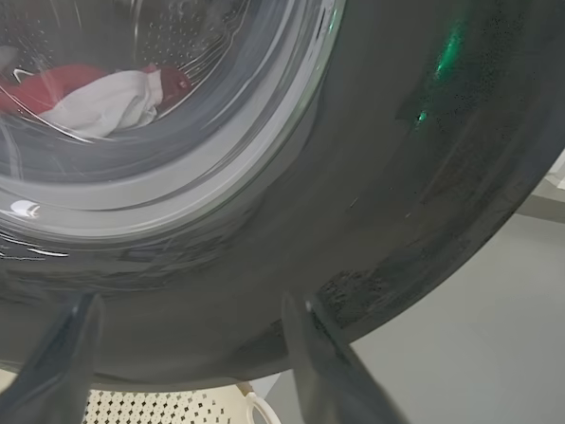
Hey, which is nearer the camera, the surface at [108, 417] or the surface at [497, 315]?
The surface at [108, 417] is closer to the camera.
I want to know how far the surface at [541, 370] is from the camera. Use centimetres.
Depth: 90.5cm.
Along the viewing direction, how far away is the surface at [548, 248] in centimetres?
Roughly 130.4cm.
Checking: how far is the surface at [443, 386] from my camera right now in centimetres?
Looks like 77.4cm.
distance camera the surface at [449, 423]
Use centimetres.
Approximately 71.6cm.
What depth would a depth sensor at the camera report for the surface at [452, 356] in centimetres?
Depth: 84.6cm.
